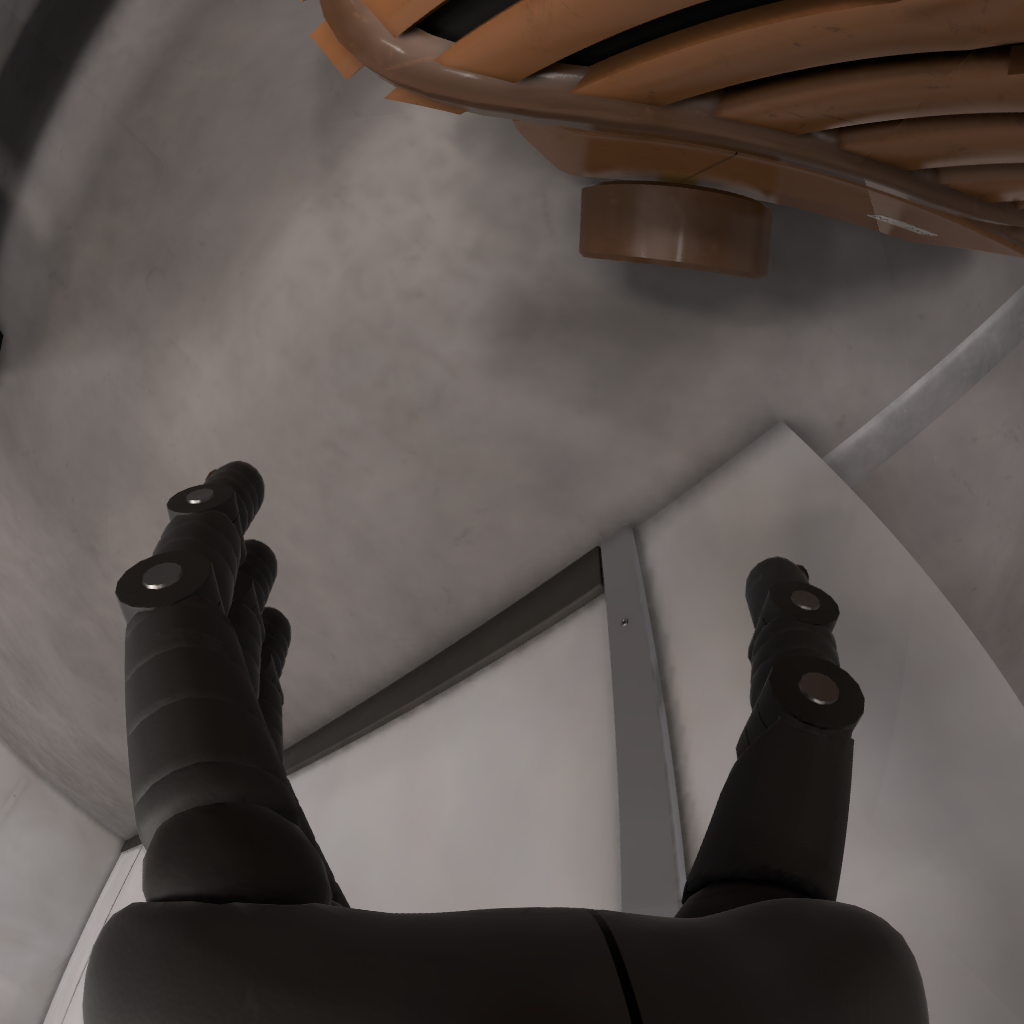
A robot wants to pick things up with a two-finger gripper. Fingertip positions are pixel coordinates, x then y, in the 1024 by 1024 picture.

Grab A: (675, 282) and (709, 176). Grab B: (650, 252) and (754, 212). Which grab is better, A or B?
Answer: A

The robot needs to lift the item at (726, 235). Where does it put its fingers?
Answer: [[677, 281], [685, 175]]

